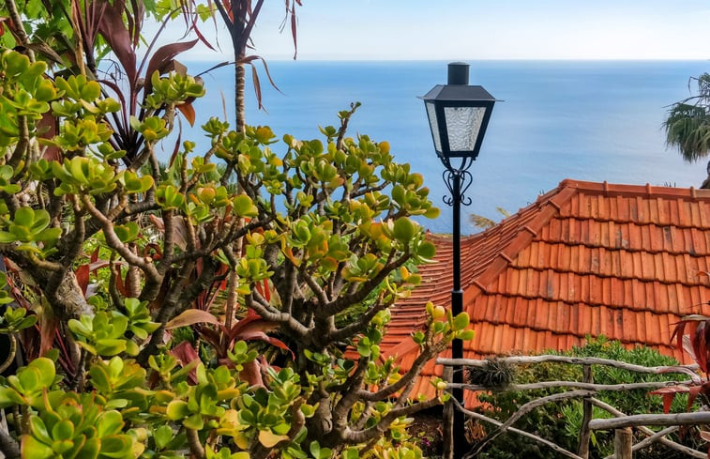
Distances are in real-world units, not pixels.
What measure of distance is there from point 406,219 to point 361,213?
195 mm

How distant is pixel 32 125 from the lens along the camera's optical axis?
953 millimetres

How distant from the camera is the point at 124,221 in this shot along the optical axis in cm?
143

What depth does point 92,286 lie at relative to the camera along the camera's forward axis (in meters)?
1.94

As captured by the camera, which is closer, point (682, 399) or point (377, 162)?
point (377, 162)

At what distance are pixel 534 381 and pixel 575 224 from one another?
1.83 metres

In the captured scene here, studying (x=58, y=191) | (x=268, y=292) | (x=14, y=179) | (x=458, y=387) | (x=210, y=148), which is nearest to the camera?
(x=58, y=191)

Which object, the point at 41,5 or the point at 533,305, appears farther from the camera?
the point at 533,305

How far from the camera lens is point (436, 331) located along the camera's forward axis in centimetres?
127

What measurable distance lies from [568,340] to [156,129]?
3.46m

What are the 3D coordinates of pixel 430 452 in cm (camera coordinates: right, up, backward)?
(47, -138, -326)

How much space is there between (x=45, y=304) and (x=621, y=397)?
2909 mm

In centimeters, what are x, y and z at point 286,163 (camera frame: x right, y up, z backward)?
(-20, 20, -156)

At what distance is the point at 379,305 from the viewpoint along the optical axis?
3.80 feet

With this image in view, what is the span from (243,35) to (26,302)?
1888mm

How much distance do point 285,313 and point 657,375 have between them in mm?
2578

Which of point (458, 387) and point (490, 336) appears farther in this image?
point (490, 336)

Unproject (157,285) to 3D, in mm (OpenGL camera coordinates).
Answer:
(-411, -117, -1091)

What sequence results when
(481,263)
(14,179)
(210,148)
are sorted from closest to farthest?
1. (14,179)
2. (210,148)
3. (481,263)

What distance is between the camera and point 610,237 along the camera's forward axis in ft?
14.3

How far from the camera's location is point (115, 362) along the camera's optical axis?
0.72 metres

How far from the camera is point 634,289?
401cm

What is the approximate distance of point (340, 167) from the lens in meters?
1.57
